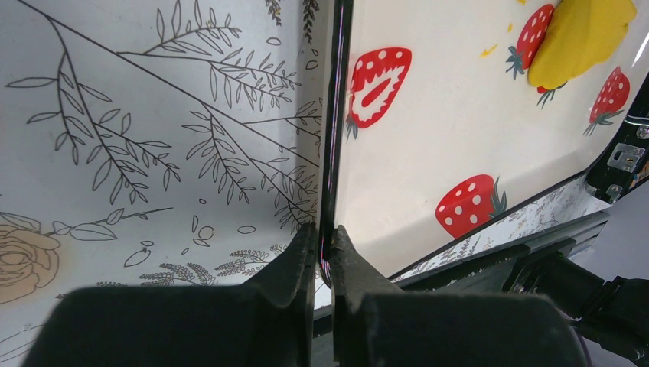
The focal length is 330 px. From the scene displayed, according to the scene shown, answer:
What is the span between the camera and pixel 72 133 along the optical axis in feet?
0.278

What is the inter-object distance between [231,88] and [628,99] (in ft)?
1.361

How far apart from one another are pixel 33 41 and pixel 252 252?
9.7 cm

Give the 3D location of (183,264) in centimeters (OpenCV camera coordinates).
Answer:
(-5.4, 2.9, 12.3)

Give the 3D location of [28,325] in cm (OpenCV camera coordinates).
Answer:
(-9.1, 4.2, 10.0)

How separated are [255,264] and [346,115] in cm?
7.5

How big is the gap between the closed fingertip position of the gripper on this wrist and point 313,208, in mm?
10

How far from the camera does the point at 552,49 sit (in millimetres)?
199

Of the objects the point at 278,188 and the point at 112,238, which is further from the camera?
the point at 278,188

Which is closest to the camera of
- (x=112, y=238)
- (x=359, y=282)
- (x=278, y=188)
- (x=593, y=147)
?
(x=359, y=282)

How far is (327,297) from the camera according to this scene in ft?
0.605

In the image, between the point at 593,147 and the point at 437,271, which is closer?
the point at 437,271

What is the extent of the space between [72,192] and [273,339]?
0.260 ft

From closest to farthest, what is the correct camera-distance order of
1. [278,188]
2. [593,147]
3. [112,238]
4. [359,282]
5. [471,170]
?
[359,282], [112,238], [278,188], [471,170], [593,147]

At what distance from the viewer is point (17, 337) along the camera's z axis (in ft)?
0.328

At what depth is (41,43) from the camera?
7.4 centimetres

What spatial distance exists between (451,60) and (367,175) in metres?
0.068

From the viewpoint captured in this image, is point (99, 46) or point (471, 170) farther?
point (471, 170)

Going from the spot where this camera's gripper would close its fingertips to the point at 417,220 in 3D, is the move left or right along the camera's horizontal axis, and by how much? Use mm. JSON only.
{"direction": "right", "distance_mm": 59}

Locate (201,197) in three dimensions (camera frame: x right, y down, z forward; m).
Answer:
(-0.044, 0.004, 0.115)

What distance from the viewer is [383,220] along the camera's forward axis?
18.3 centimetres

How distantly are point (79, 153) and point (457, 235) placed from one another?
0.763 ft

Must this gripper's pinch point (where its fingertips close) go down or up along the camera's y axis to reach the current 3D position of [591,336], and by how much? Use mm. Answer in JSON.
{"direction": "down", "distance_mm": 154}

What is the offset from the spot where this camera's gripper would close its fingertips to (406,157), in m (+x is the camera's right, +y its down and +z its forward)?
(0.044, -0.034, 0.021)

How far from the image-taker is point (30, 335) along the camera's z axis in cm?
10.2

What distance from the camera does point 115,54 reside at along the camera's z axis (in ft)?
0.272

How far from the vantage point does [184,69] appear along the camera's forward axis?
9.4cm
